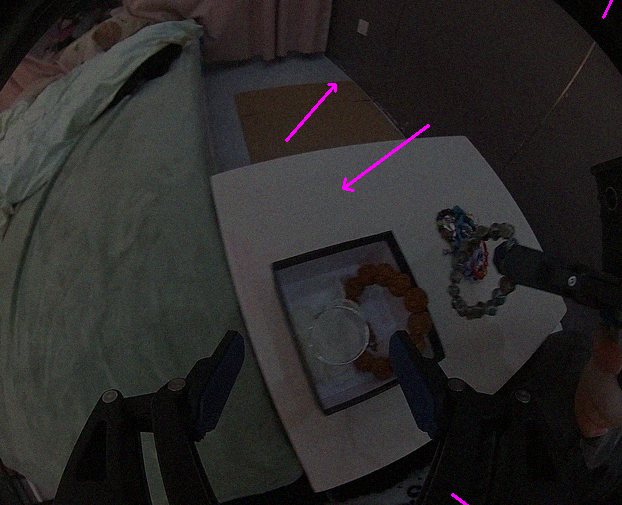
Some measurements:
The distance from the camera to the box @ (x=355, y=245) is 20 cm.
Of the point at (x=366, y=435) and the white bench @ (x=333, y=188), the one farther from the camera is the white bench @ (x=333, y=188).
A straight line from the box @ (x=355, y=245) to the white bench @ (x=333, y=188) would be 11 cm long.
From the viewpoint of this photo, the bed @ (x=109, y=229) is 24 cm away.
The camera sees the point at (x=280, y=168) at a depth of 30 cm.
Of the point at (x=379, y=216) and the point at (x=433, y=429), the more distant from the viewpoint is the point at (x=379, y=216).
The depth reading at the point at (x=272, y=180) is 29 cm.
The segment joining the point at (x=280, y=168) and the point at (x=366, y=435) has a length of 31 cm.
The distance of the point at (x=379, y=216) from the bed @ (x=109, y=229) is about 34 cm.
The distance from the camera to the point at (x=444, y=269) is 26 cm.
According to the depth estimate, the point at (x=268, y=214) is 27 cm from the camera.
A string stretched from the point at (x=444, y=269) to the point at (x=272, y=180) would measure 23 cm.
